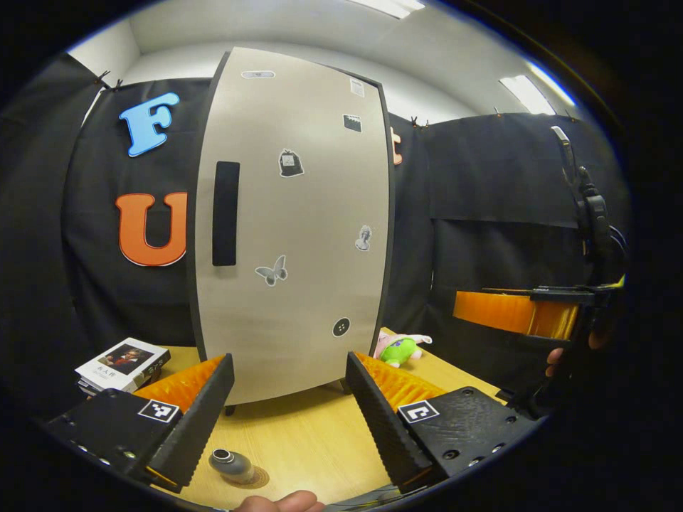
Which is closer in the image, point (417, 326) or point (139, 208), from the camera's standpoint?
point (139, 208)

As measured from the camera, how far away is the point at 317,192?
314 mm

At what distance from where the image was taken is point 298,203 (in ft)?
0.977

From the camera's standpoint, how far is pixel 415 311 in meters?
1.107

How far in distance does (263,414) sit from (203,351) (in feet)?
1.073

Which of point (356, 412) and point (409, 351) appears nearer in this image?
point (356, 412)

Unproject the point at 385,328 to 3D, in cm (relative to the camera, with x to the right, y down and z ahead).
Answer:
(21.6, 37.9, 100.1)

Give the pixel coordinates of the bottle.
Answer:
[231, 466]

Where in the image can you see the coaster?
(256, 478)

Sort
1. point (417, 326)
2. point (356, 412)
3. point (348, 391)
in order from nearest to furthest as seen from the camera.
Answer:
1. point (356, 412)
2. point (348, 391)
3. point (417, 326)

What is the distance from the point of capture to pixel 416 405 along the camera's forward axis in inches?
3.02

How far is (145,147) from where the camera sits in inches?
19.29

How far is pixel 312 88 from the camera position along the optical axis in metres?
0.277

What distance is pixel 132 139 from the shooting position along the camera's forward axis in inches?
17.68

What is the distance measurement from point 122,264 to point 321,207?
717 millimetres

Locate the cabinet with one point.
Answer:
(292, 227)

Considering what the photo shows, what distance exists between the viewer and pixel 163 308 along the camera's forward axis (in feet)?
1.922

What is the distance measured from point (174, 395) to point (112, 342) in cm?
90.2

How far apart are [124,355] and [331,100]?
0.800 metres

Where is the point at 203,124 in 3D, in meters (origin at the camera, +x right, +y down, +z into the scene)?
(-0.159, -0.189, 0.198)
